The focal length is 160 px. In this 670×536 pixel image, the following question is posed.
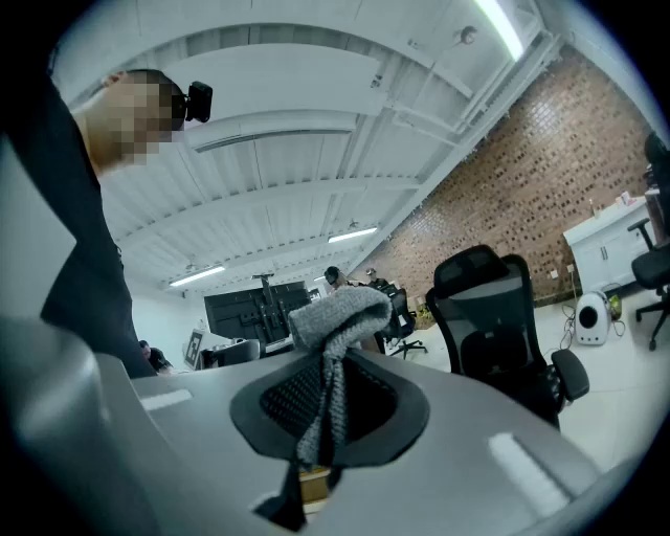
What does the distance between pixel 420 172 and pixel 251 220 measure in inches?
128.13

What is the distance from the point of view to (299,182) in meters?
2.035

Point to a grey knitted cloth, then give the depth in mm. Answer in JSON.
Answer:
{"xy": [341, 311], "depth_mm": 101}

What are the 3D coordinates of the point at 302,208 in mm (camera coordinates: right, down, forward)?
(-591, -1025, 2584)

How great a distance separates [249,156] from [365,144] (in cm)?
146.3

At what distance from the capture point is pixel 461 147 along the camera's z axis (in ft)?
5.677

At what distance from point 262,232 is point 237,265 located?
3.525ft

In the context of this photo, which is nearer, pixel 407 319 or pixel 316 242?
pixel 407 319

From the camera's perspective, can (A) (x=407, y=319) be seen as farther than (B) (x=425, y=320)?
No

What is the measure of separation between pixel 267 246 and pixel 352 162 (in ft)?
7.819

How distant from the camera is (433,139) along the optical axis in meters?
1.866

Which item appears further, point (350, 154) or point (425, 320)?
point (425, 320)

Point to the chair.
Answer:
(498,313)

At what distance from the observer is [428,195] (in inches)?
105.95

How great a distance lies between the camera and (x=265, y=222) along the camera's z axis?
2541mm

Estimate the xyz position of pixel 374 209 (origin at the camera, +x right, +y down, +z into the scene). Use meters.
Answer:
(0.862, -1.347, 3.452)

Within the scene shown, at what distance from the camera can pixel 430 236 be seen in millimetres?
2917

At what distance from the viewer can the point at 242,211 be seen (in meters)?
2.087

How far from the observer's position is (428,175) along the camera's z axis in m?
2.511
